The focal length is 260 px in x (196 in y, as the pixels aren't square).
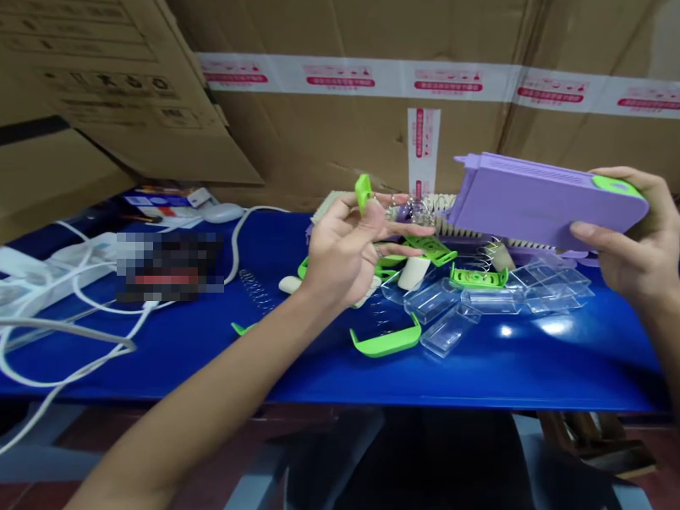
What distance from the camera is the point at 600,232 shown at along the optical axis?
15.3 cm

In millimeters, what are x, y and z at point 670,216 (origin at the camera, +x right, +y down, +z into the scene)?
(246, -43, 137)

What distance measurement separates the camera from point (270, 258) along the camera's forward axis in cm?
48.0

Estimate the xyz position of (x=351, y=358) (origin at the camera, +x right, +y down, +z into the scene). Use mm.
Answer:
(13, 153, 295)

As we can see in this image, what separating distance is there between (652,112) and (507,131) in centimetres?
17.9

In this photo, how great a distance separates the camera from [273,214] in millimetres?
587

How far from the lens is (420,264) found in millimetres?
329

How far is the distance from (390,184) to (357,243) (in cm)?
30.5

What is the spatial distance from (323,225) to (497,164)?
0.518 ft

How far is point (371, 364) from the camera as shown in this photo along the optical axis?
29.1 cm

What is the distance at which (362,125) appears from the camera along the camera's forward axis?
0.407m

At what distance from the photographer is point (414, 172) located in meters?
0.441

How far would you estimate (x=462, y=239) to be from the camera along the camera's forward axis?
1.231 ft

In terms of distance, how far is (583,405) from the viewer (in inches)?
8.47

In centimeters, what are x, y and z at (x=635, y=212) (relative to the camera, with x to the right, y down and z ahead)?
(21.0, -4.4, 13.9)

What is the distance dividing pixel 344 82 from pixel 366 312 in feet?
1.259

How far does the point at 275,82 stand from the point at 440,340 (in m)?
0.469
